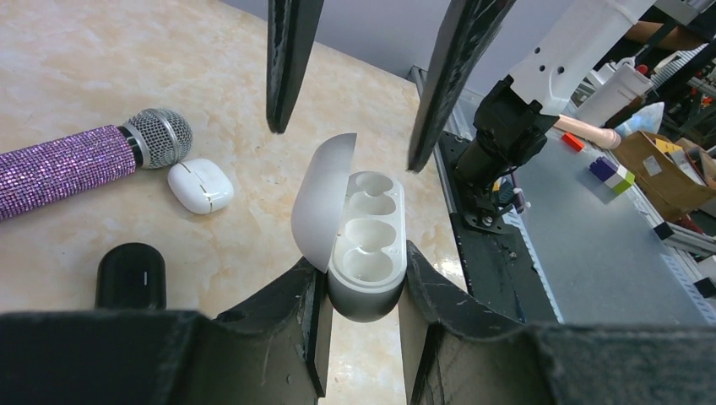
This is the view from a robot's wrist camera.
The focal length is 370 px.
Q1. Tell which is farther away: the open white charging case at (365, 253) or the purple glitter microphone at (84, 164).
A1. purple glitter microphone

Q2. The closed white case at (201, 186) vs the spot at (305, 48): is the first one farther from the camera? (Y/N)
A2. Y.

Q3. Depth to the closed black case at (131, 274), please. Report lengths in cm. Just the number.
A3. 23.8

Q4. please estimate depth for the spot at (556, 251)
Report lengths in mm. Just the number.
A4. 517

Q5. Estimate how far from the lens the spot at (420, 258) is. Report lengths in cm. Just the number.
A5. 12.8

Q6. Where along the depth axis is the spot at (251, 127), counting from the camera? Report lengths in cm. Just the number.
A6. 41.4

